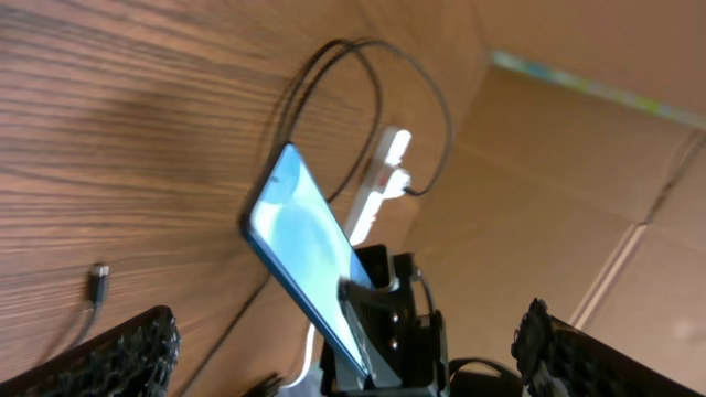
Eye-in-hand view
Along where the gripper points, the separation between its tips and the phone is 0.101 m.
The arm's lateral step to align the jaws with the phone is 0.029 m left.
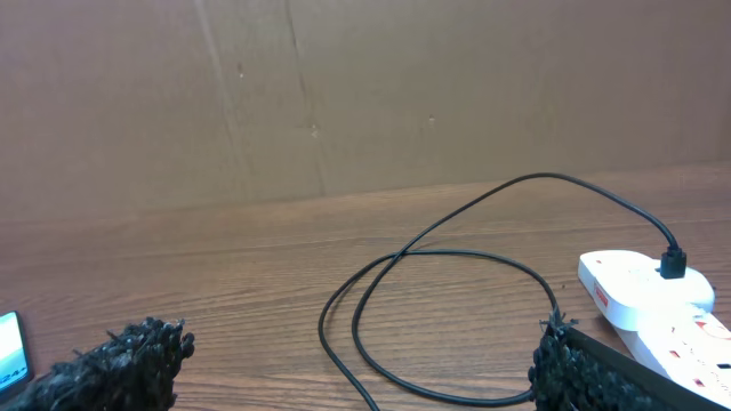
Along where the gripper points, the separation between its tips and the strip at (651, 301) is 0.142 m.
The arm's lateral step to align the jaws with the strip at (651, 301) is 0.208 m right.
